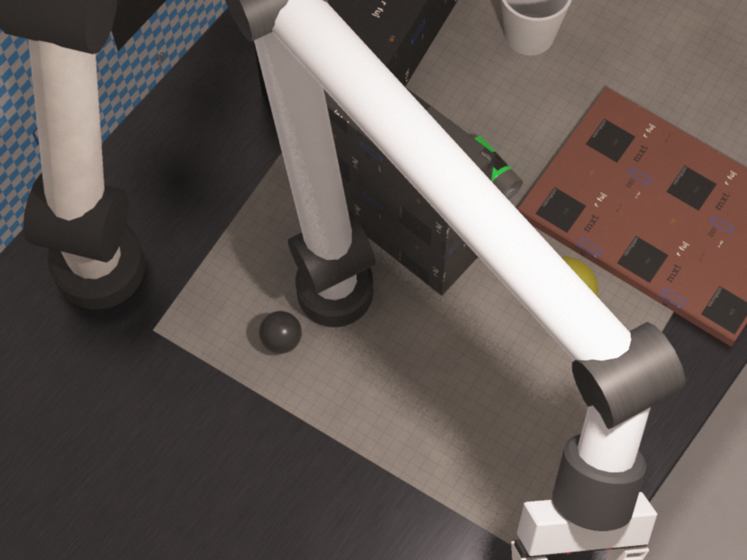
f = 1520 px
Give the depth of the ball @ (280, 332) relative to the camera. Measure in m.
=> 1.38 m
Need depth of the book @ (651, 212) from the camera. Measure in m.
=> 1.45 m
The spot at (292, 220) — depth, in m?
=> 1.47 m
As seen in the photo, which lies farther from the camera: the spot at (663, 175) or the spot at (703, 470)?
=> the spot at (703, 470)
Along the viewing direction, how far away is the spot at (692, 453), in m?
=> 2.09 m
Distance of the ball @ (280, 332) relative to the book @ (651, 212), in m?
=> 0.37 m
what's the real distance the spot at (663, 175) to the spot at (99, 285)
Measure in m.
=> 0.55 m
